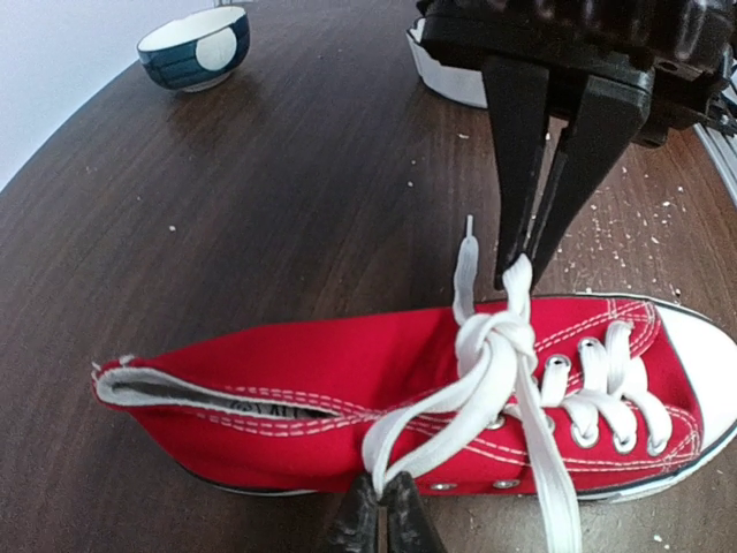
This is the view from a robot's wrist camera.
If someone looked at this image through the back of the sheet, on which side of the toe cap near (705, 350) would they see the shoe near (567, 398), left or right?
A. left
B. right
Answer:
B
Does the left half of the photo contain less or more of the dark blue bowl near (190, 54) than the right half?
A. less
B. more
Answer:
B
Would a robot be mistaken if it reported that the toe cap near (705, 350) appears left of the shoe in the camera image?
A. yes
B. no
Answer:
A
